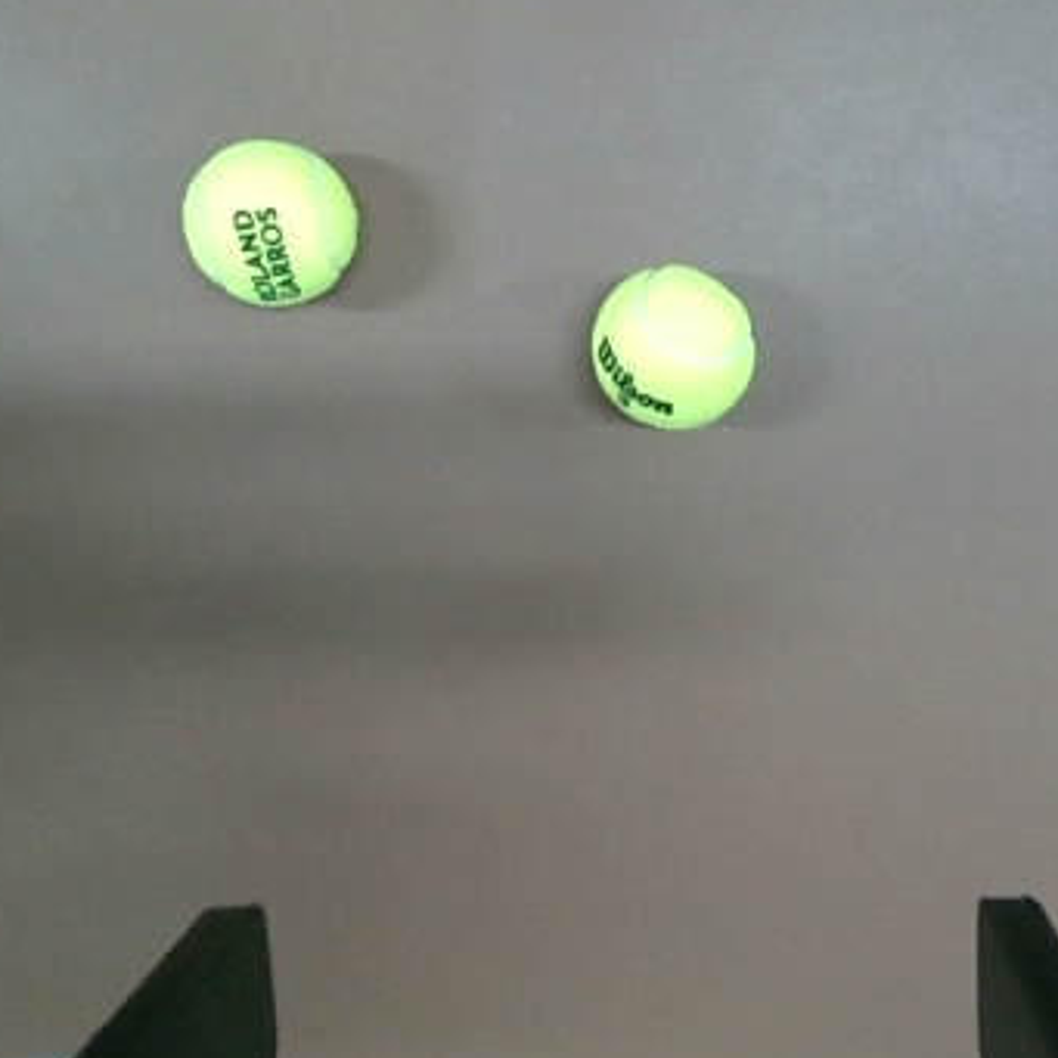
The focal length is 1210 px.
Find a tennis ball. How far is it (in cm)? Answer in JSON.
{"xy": [674, 333], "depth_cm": 47.4}
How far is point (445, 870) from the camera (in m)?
0.58
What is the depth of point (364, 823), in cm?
58.1
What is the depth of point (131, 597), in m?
0.56
